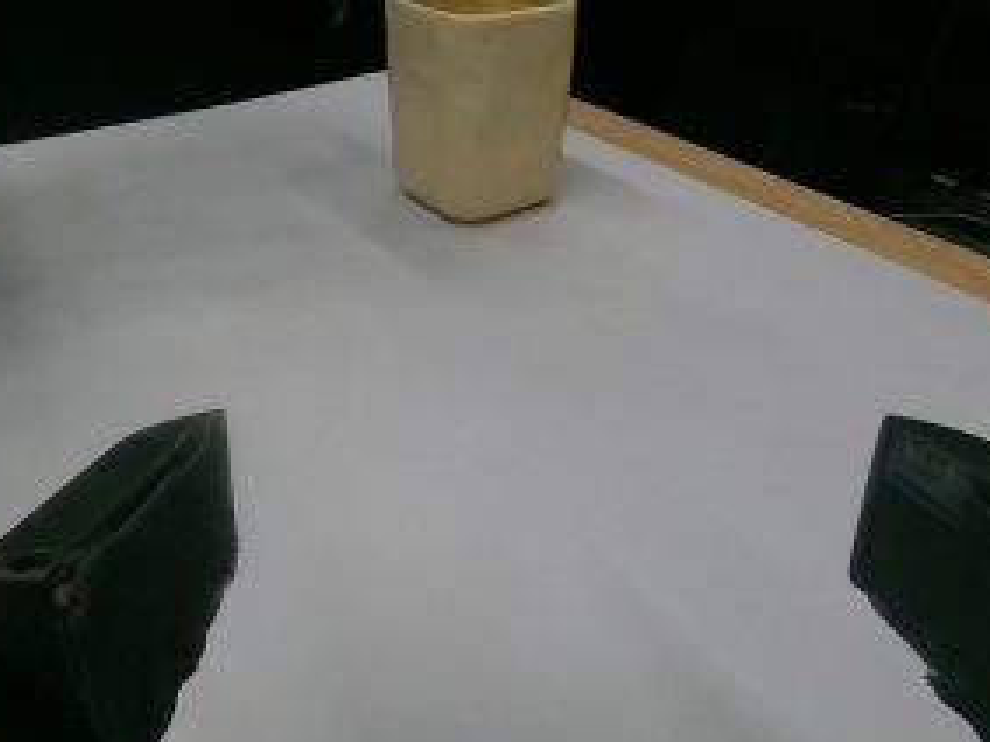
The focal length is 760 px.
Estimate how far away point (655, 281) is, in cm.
39.1
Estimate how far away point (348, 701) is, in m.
0.213
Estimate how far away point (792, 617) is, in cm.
23.5
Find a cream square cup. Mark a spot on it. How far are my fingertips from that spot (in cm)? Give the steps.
Where the fingertips would meet: at (527, 463), depth: about 11.2 cm
Cream square cup: at (481, 103), depth: about 38.8 cm
Forward = object depth - fingertip depth = 38.8 - 11.2 = 27.6 cm
Right of the fingertips: about -0.2 cm
Down from the fingertips: about -16.8 cm
Total distance = sqrt(forward^2 + right^2 + down^2) = sqrt(27.6^2 + (-0.2)^2 + (-16.8)^2) = 32.3 cm
